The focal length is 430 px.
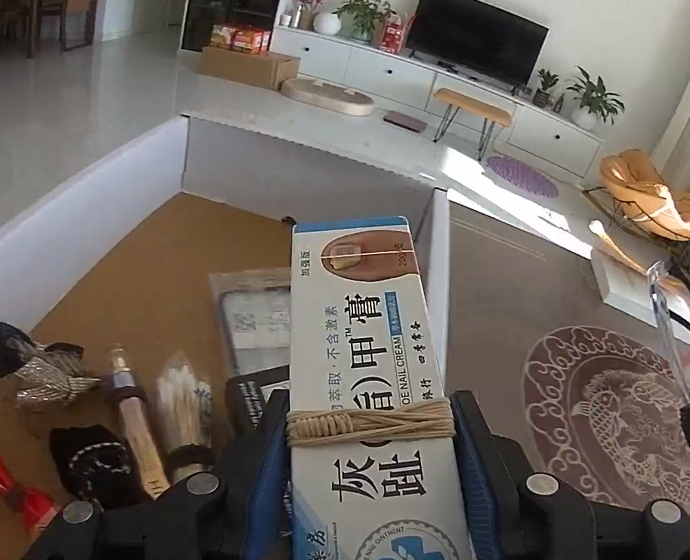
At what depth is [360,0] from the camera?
8.311ft

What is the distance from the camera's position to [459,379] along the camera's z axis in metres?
0.399

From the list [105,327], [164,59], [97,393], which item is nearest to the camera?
[97,393]

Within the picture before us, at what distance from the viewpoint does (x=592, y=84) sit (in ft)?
7.670

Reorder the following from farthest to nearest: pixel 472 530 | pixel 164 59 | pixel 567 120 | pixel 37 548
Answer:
pixel 164 59, pixel 567 120, pixel 472 530, pixel 37 548

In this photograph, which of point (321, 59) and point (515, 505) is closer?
point (515, 505)

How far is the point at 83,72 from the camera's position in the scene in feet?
8.444

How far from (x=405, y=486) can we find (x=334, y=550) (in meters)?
0.024

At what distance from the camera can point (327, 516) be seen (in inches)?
3.73

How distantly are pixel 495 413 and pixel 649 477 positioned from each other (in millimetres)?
201

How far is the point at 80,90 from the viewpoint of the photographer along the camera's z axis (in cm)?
227.9

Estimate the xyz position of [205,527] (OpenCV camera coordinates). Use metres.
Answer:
(-0.028, 0.049, 0.072)

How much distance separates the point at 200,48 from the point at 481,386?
3405 millimetres

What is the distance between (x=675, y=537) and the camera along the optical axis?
0.053 m

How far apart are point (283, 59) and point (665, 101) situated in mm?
2682

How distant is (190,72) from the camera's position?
2.750 m

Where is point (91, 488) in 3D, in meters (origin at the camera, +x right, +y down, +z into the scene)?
(-0.160, 0.127, 0.212)

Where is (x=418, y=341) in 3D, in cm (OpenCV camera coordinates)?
(2.1, 1.8, 12.4)

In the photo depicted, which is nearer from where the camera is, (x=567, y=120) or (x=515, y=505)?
(x=515, y=505)

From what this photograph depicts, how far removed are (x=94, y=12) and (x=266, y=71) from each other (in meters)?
2.252

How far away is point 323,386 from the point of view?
0.118 meters

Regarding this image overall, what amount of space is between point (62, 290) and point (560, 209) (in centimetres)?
235.9

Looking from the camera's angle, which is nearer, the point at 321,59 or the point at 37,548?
the point at 37,548
